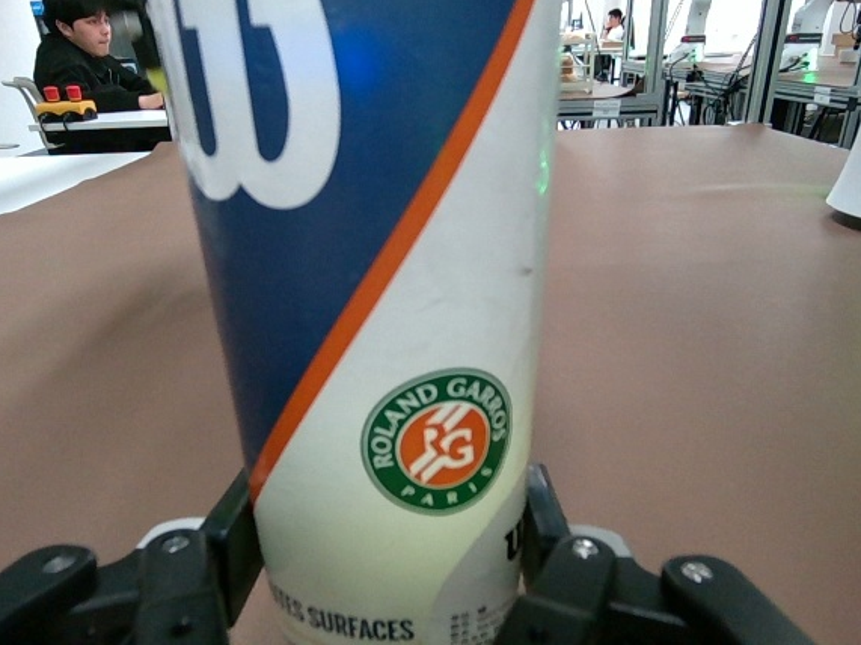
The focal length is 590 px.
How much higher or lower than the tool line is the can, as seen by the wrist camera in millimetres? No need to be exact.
Up 99 mm.

